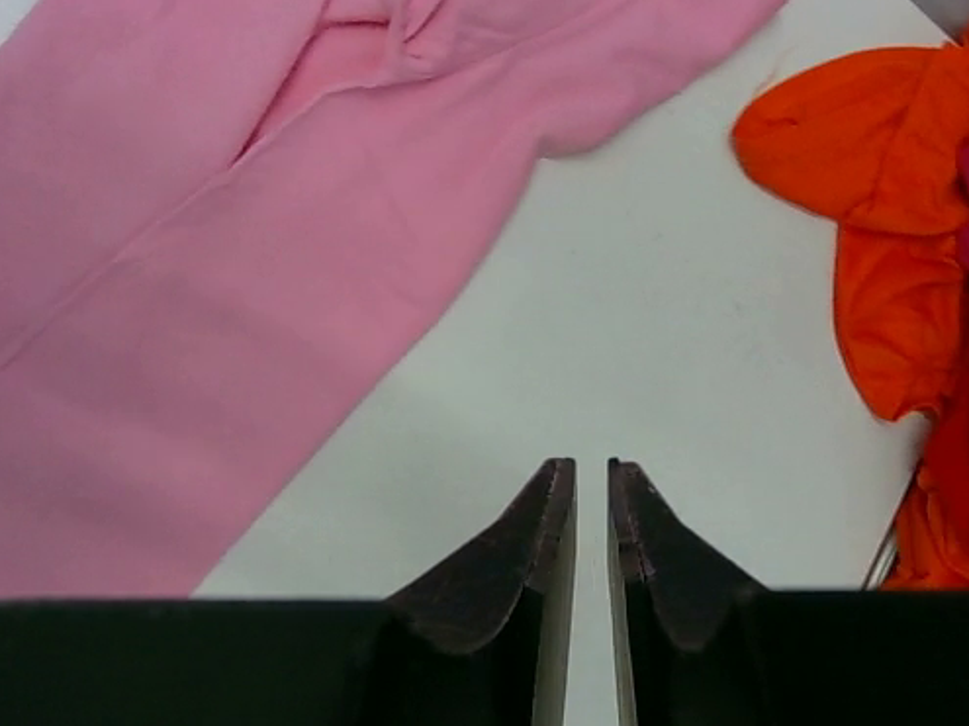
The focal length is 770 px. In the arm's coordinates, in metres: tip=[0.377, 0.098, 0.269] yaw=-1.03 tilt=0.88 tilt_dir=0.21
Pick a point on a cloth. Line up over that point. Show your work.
Cloth: at (257, 136)
Going straight down, the gripper lands at: (404, 389)
Offset right in the image: about -0.069 m
Offset up in the image: about 0.126 m
Image right, in the arm's axes = (cos(yaw), sin(yaw)) = (cos(-1.03), sin(-1.03)) = (0.515, -0.857)
Image up, in the arm's axes = (-sin(yaw), cos(yaw)) = (0.857, 0.515)
Move = offset right * image right + offset up * image up = -0.069 * (0.515, -0.857) + 0.126 * (0.857, 0.515) = (0.072, 0.124) m
Target = tip + move = (0.377, 0.098) + (0.072, 0.124) = (0.449, 0.222) m
Distance to move = sqrt(0.072^2 + 0.124^2) = 0.143 m
Already lined up (within 0.02 m)? 0.143 >= 0.02, so no
